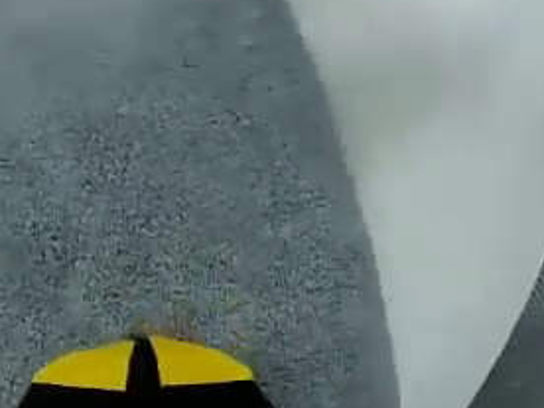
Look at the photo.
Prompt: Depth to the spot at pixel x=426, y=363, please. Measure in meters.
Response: 0.147 m or so.

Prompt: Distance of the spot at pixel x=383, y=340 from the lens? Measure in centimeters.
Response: Around 13.3 cm.

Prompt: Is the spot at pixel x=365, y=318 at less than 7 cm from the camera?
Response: no

